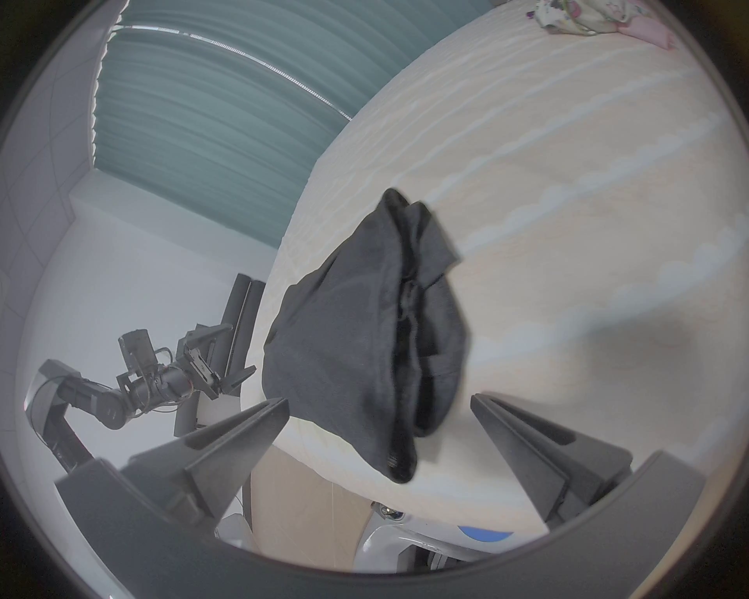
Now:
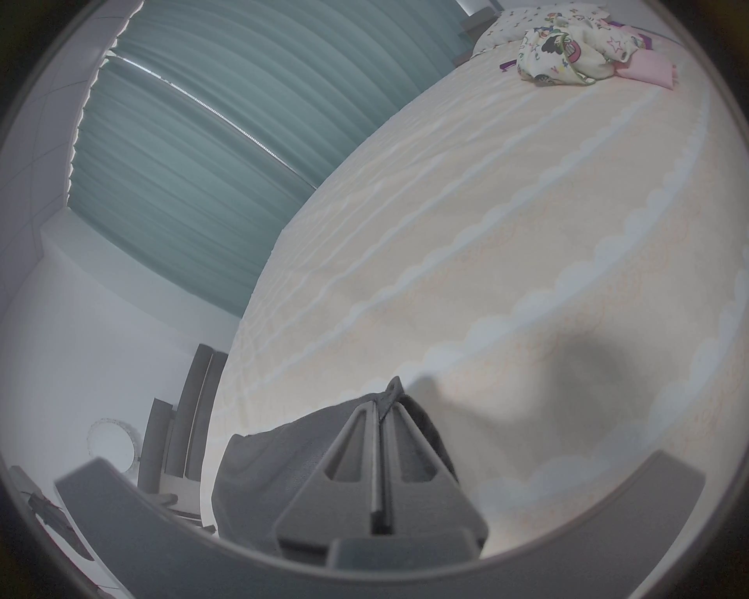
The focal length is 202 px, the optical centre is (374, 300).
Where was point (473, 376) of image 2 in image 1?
[466, 182]
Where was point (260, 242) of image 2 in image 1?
[295, 174]
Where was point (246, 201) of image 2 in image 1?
[280, 134]
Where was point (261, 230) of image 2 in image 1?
[296, 162]
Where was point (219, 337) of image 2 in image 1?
[257, 266]
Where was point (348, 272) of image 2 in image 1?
[389, 162]
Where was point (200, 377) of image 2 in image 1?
[239, 303]
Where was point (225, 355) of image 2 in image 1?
[262, 281]
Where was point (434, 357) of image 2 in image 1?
[444, 181]
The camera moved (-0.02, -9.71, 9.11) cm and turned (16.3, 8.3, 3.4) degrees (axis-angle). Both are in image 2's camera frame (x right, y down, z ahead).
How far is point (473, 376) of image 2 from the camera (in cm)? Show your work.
In image 1: (466, 182)
Lens distortion: too large to triangulate
Estimated depth ≈ 9.4 cm
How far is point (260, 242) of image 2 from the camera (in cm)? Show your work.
In image 1: (295, 174)
Lens distortion: too large to triangulate
Estimated depth ≈ 153.4 cm
